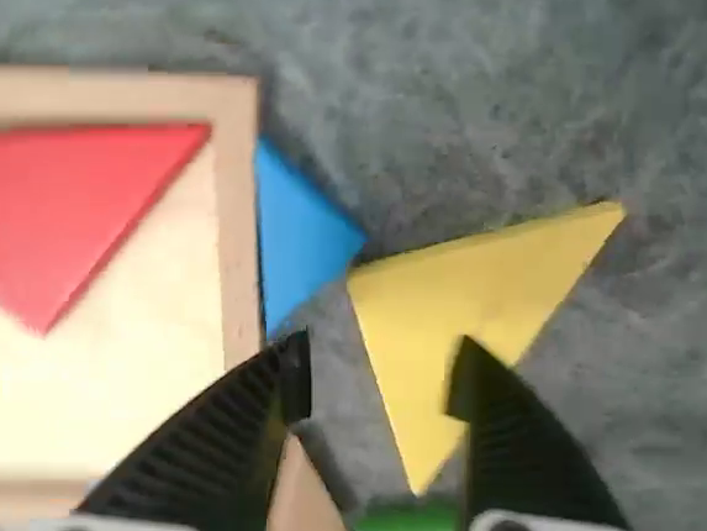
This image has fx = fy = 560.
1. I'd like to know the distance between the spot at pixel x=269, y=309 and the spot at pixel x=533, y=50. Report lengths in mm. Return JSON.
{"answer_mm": 87}
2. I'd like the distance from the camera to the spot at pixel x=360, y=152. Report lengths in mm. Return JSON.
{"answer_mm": 135}
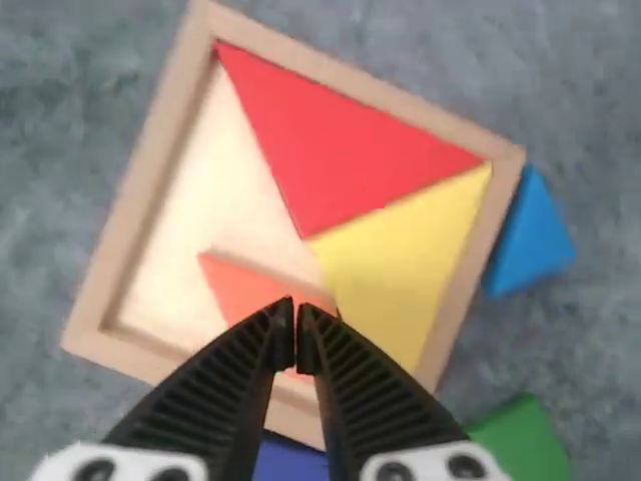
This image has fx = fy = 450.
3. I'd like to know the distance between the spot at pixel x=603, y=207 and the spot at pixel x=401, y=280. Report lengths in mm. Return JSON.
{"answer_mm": 81}
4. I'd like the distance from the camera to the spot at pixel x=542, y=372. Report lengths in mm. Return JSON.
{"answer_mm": 167}
